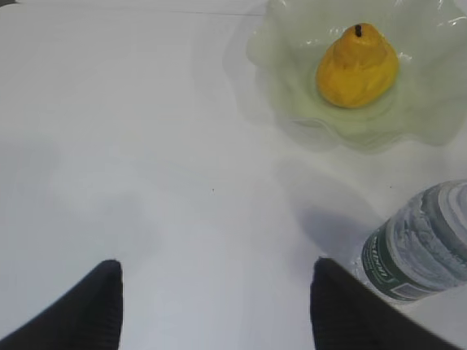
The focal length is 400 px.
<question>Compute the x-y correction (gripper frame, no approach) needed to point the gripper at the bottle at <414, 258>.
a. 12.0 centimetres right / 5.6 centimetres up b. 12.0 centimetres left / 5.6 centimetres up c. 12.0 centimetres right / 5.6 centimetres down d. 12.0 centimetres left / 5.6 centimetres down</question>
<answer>c</answer>
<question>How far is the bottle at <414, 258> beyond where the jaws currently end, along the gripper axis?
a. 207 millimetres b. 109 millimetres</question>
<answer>b</answer>
